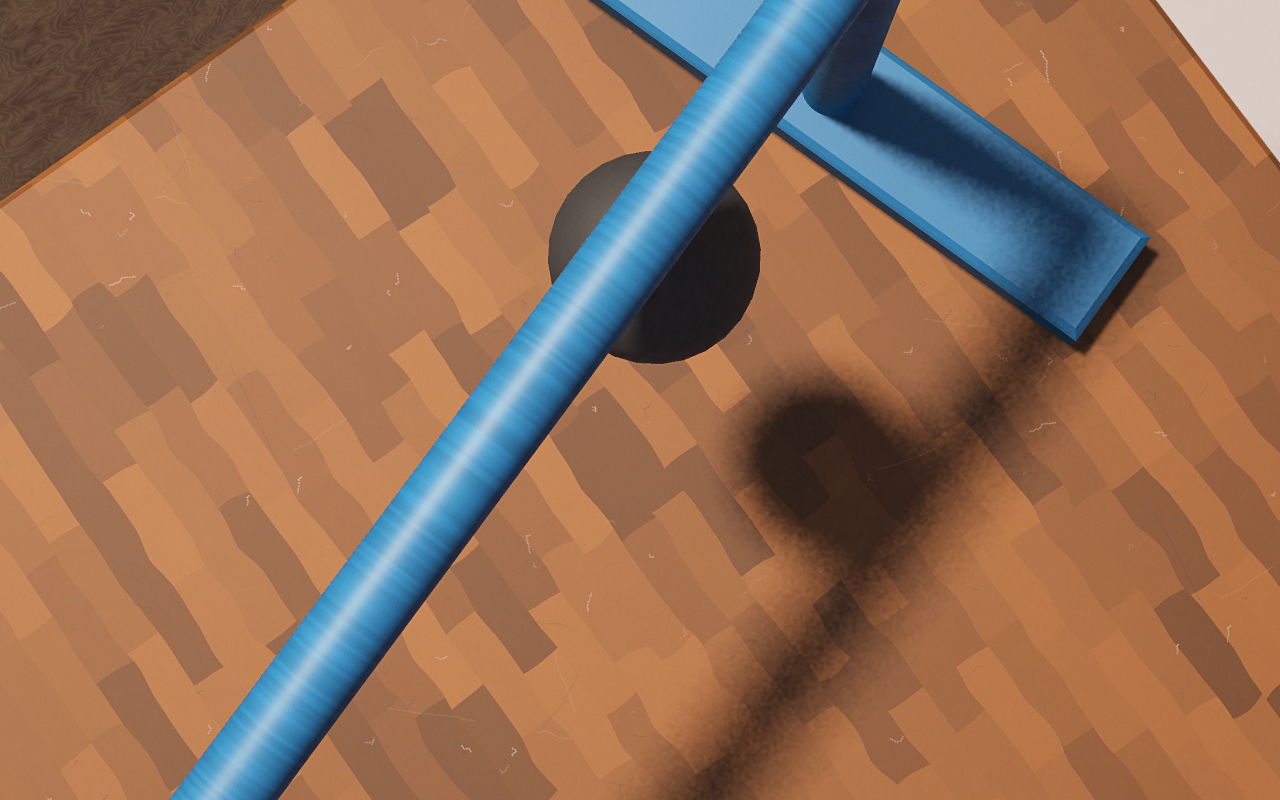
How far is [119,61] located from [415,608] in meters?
0.40

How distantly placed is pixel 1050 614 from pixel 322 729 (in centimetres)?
22.1

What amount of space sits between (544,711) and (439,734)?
0.03 meters

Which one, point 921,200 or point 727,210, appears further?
point 921,200

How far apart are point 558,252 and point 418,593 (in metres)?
0.08

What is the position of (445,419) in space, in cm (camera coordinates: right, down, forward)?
(-4.5, 0.5, 58.3)

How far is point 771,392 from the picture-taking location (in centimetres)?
58.4

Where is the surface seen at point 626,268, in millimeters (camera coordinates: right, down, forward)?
(-2, -22, 417)

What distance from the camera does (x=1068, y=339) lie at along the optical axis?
22.77 inches

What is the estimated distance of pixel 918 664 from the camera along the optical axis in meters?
0.58

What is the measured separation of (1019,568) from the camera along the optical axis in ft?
1.90

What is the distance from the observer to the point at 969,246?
575 mm

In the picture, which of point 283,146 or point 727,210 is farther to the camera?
point 283,146

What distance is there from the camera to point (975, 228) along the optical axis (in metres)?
0.58

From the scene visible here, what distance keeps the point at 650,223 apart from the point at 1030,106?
19.9 centimetres

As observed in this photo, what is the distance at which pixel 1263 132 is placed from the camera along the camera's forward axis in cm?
154.8

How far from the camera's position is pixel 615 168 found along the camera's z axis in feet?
1.50

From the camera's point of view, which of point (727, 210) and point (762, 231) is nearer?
point (727, 210)

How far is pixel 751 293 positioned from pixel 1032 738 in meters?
0.17

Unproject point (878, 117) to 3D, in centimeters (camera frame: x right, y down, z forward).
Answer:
(5.5, -6.5, 57.8)

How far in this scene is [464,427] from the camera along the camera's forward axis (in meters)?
0.42
